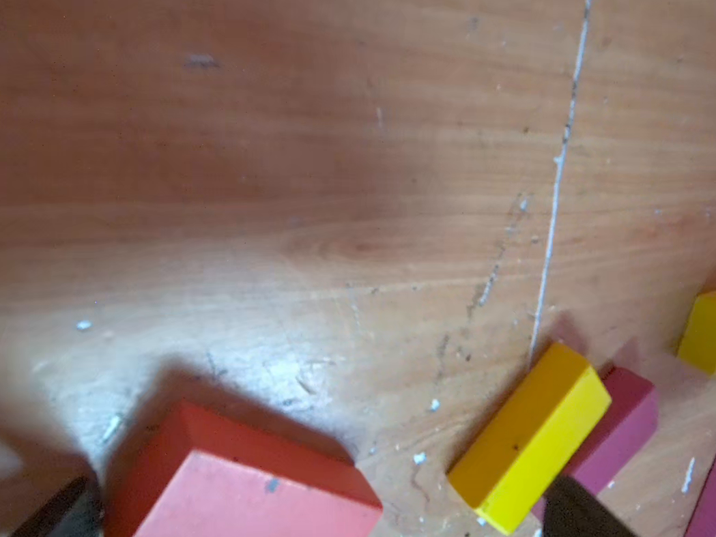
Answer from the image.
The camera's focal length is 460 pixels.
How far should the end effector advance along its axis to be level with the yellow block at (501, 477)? 0.032m
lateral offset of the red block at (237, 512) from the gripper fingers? 0.017m left
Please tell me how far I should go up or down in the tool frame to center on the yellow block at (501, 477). 0.036m down
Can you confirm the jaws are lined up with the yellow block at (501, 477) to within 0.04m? no
